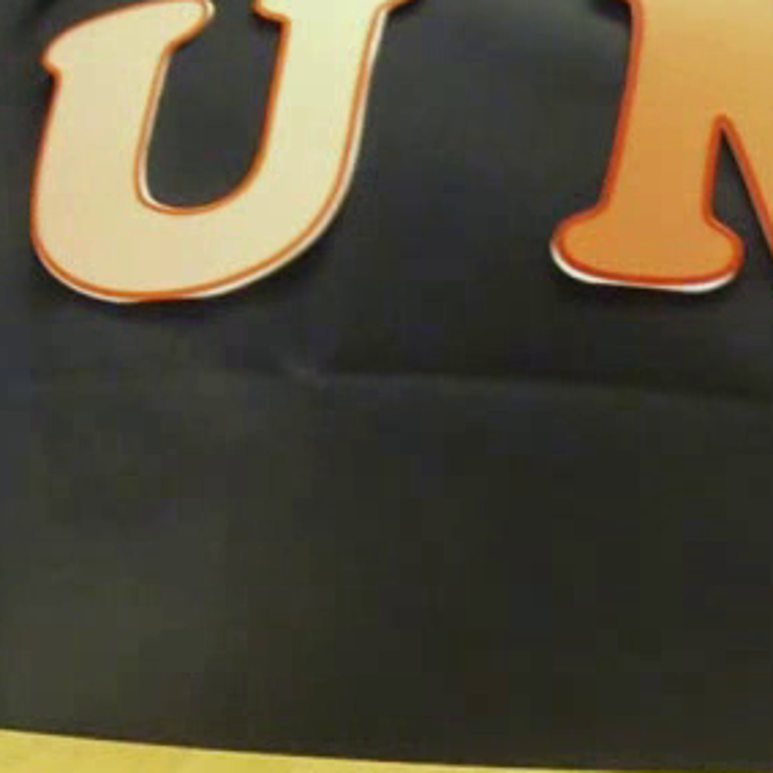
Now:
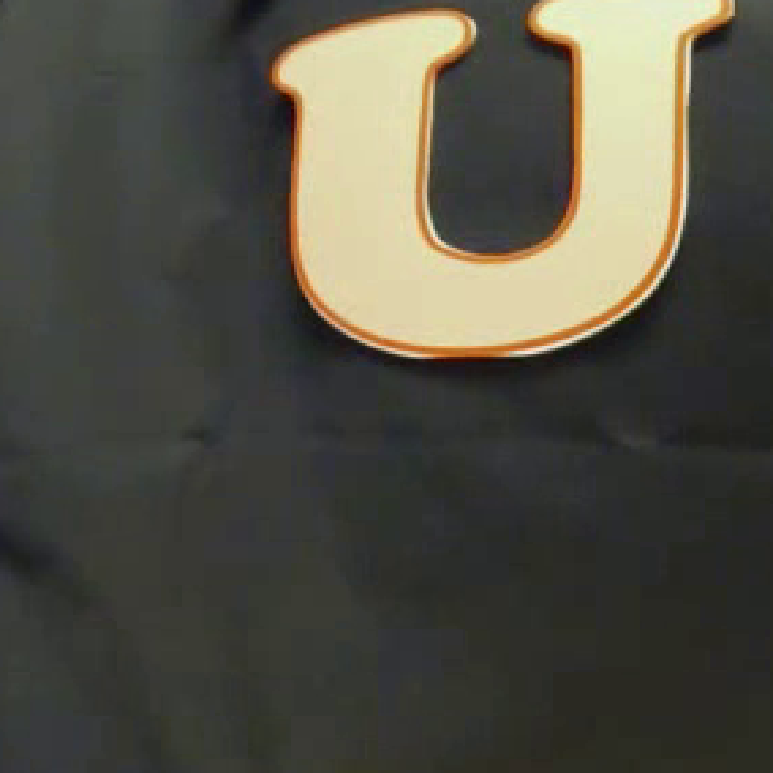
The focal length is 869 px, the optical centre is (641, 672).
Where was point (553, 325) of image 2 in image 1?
[231, 268]
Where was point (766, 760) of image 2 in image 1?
[425, 684]
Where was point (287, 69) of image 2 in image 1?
[56, 51]
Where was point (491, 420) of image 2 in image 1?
[181, 357]
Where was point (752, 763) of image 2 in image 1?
[412, 687]
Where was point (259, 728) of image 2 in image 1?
out of view
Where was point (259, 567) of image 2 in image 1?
out of view
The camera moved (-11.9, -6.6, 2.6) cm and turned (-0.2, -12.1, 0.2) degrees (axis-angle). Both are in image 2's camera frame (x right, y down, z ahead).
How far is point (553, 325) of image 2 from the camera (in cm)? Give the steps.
Same point in image 1: (231, 268)
Lens distortion: too large to triangulate
Depth ≈ 52.5 cm
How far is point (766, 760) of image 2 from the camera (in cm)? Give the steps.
Same point in image 1: (425, 684)
Lens distortion: too large to triangulate
Depth ≈ 64.6 cm
